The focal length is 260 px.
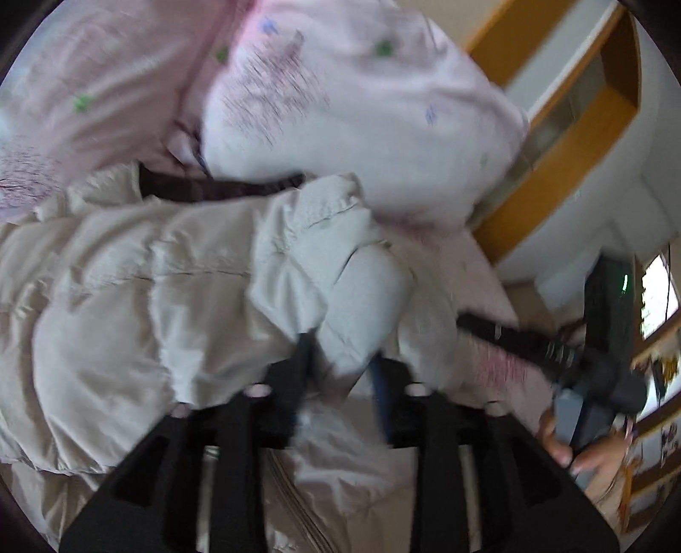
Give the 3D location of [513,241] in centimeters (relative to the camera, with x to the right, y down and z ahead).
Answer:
(114.0, -24.7, 144.1)

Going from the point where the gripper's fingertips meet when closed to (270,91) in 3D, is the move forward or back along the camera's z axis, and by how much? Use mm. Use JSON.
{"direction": "forward", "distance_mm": 107}

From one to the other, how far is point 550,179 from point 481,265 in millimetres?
1266

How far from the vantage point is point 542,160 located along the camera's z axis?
45.93 inches

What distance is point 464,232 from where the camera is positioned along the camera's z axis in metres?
0.65

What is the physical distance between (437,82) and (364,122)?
4.86 inches

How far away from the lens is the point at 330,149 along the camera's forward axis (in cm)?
29.5

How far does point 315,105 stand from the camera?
257 millimetres

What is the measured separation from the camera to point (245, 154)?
0.917ft

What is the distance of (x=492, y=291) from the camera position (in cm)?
53.6

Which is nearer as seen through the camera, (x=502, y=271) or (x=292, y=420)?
(x=292, y=420)

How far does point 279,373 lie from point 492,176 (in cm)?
51.8

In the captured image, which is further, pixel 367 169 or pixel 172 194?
pixel 367 169

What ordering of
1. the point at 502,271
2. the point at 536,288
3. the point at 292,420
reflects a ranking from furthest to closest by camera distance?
the point at 536,288
the point at 502,271
the point at 292,420

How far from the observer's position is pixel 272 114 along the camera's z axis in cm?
25.4

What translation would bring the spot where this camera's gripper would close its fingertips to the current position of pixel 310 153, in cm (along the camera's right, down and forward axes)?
(-3.5, -18.8, 16.3)

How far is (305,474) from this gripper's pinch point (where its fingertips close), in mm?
95

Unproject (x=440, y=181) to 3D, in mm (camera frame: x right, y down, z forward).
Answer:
(161, -155, 375)

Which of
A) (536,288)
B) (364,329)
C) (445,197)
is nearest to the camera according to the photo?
(364,329)

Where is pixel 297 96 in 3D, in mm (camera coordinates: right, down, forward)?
(-49, -210, 246)

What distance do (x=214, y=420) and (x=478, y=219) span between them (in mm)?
1901

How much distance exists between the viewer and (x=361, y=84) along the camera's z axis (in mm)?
252

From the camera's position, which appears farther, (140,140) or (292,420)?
(140,140)

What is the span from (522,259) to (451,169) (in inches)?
75.51

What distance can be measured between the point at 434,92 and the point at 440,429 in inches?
14.63

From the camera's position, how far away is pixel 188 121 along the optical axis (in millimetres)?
247

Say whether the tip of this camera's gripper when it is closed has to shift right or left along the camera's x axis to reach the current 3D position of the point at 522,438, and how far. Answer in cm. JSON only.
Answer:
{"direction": "right", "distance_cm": 5.2}
